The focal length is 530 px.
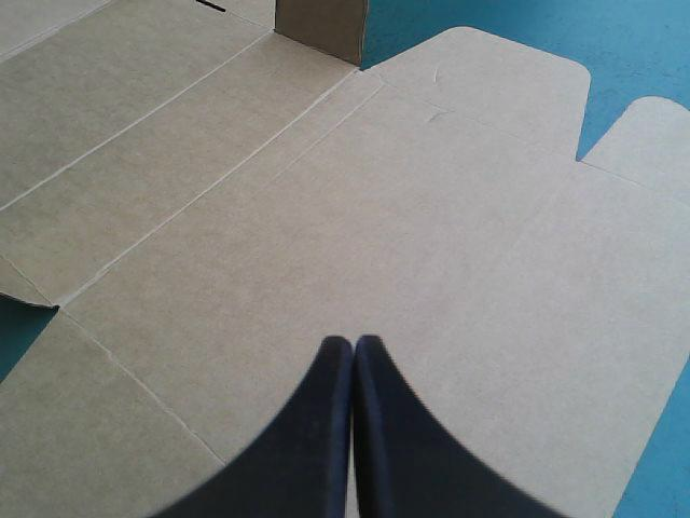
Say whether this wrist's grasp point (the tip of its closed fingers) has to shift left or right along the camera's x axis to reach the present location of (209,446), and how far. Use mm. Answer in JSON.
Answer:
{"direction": "left", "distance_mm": 64}

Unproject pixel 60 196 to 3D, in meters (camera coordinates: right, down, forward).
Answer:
(-0.186, -0.024, 0.354)

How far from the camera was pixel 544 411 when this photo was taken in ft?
0.836

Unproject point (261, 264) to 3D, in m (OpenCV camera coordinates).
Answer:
(-0.049, 0.018, 0.314)

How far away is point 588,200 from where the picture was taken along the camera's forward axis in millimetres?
334

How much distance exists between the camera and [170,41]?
469mm

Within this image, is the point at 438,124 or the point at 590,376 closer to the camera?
the point at 590,376

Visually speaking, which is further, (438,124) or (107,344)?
(438,124)

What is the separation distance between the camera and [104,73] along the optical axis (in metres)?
0.440

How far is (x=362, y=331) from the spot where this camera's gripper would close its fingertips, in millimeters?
163

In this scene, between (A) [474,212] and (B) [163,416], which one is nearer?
(B) [163,416]

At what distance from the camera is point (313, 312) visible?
11.52 inches

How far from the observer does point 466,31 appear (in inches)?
18.06

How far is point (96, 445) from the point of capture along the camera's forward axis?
0.252 m

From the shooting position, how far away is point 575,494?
23.2 centimetres

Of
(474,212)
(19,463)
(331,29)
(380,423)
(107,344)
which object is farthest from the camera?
(331,29)

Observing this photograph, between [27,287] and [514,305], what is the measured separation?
0.275 m

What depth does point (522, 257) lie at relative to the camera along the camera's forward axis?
30.9cm

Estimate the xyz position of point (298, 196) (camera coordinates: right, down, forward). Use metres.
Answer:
(-0.030, -0.024, 0.347)

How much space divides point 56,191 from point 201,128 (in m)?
0.105

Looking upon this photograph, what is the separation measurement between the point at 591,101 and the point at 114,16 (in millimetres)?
420

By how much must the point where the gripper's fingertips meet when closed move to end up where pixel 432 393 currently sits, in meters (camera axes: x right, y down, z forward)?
(0.042, 0.046, 0.140)

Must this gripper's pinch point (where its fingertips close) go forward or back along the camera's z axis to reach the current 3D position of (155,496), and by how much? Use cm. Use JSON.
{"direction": "forward", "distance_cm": 11.5}

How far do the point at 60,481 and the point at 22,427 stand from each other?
3.6cm

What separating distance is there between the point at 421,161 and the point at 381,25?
0.174 metres

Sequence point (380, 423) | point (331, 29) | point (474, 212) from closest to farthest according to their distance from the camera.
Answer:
point (380, 423)
point (474, 212)
point (331, 29)

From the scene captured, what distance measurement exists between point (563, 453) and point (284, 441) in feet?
0.687
